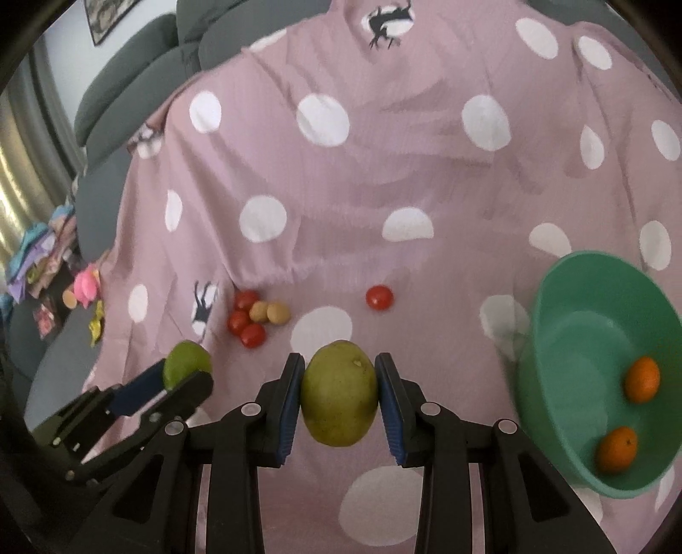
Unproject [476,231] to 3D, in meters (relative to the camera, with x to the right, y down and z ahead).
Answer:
(0.178, -0.079, 0.305)

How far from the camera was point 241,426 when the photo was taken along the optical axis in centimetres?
6.8

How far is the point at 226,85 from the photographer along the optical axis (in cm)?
26.2

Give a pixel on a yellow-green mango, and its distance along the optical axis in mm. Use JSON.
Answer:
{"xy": [339, 394], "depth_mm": 93}

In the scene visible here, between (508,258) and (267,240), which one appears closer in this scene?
(508,258)

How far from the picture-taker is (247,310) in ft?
1.02

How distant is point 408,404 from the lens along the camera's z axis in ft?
0.27

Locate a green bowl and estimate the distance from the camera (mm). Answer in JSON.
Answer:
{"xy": [554, 341], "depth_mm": 184}

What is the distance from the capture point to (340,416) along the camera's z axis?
0.09 m

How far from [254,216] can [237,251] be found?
0.06m

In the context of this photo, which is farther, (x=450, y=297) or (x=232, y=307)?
(x=232, y=307)

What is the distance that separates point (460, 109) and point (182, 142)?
1.310 feet

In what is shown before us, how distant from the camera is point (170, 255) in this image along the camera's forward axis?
1.212ft

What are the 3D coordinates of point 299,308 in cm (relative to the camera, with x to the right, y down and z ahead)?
(-4.8, 2.0, 31.1)

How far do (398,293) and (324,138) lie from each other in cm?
20.7

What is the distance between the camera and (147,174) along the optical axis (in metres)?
0.36

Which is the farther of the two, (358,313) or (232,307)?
(232,307)

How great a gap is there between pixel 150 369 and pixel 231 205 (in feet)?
0.88

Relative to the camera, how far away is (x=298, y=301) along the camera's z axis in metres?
0.32
